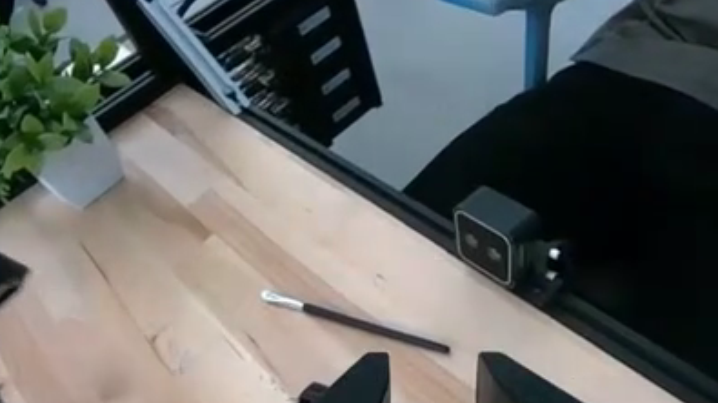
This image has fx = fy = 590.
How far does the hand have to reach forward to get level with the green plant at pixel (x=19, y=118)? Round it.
35 cm
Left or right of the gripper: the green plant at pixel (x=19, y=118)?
Left
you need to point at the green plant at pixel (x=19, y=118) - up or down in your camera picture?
Up
